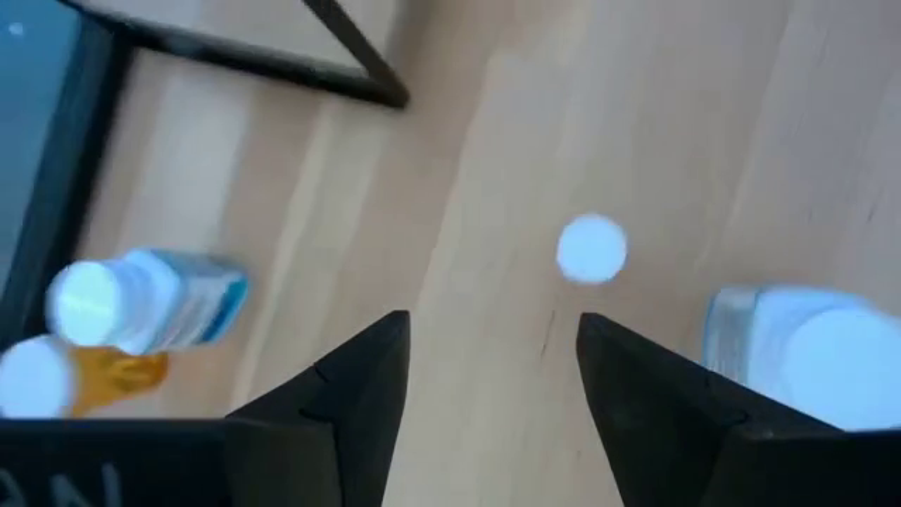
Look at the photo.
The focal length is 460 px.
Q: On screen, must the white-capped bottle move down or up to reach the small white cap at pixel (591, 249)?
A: up
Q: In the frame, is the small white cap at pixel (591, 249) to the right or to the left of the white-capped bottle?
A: left
